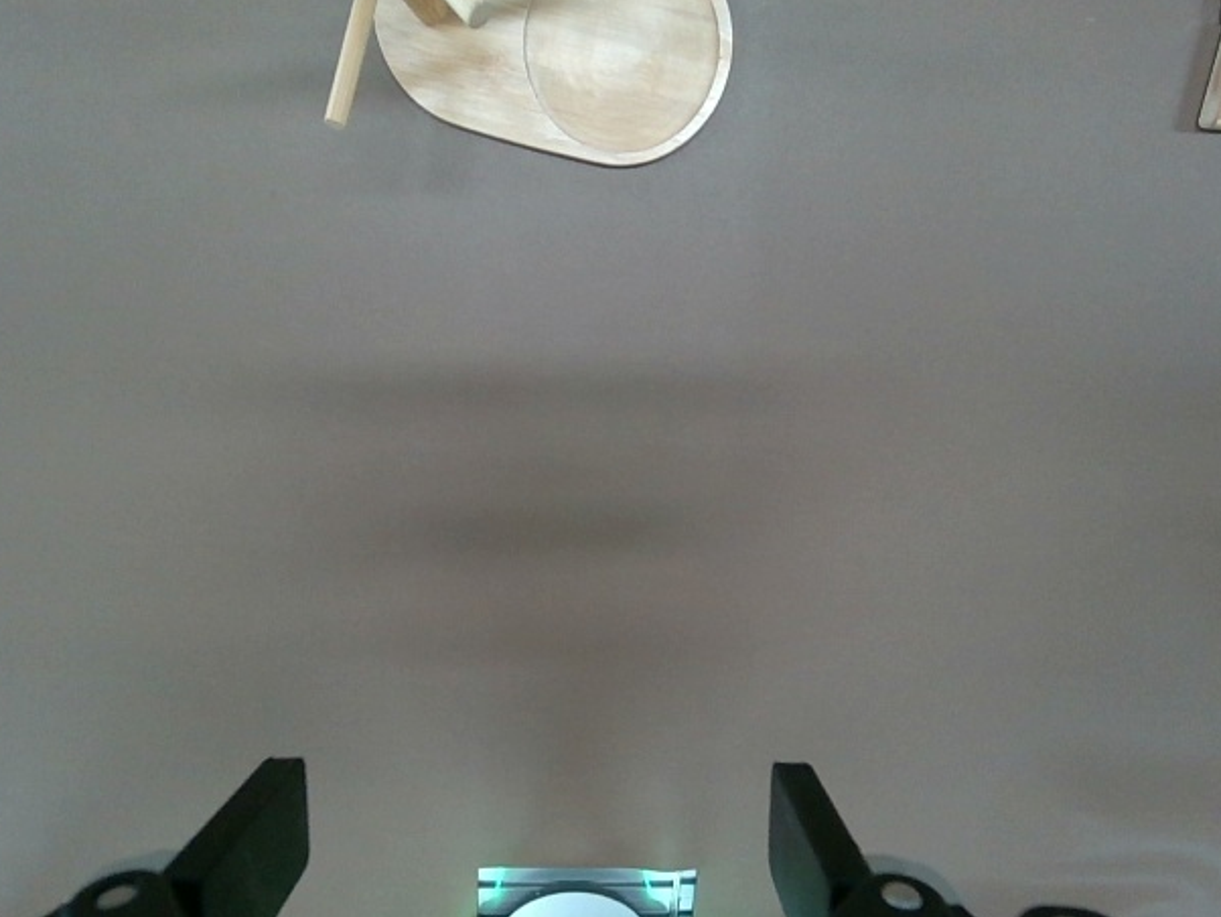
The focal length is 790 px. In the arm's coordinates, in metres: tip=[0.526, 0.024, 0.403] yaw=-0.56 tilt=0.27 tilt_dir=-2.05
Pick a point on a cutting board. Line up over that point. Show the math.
Cutting board: at (597, 74)
Spot straight below the gripper: (563, 362)
Offset right in the image ≈ 0.027 m
Offset up in the image ≈ 0.180 m
Image right, in the arm's axes = (cos(yaw), sin(yaw)) = (cos(-0.56), sin(-0.56)) = (0.847, -0.531)
Image up, in the arm's axes = (-sin(yaw), cos(yaw)) = (0.531, 0.847)
Move = offset right * image right + offset up * image up = 0.027 * (0.847, -0.531) + 0.180 * (0.531, 0.847) = (0.118, 0.138) m
Target = tip + move = (0.526, 0.024) + (0.118, 0.138) = (0.644, 0.162) m
Length of the move = sqrt(0.118^2 + 0.138^2) = 0.182 m
Lined up before the move (within 0.02 m)? 0.182 >= 0.02, so no
